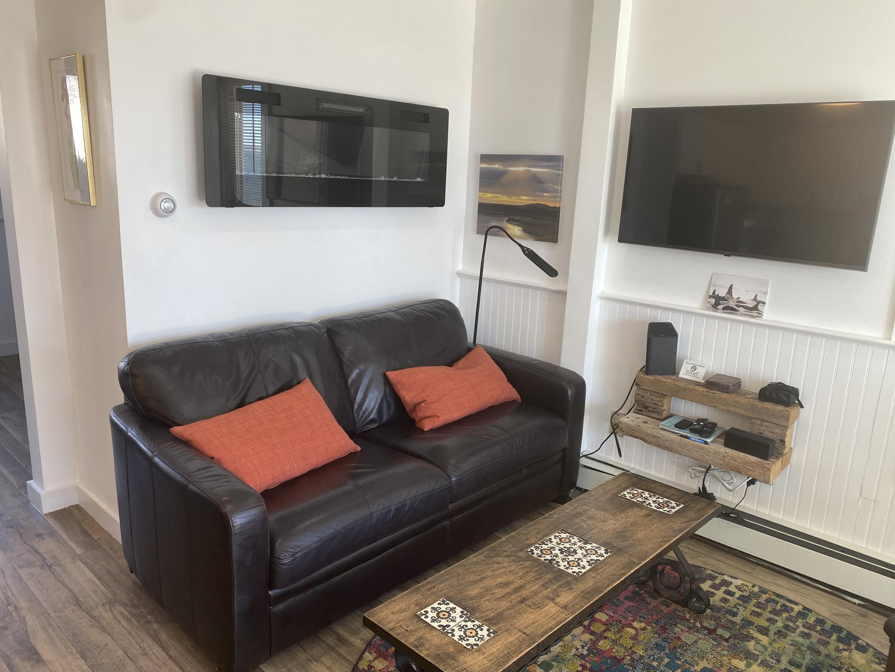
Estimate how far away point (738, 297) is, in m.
2.693
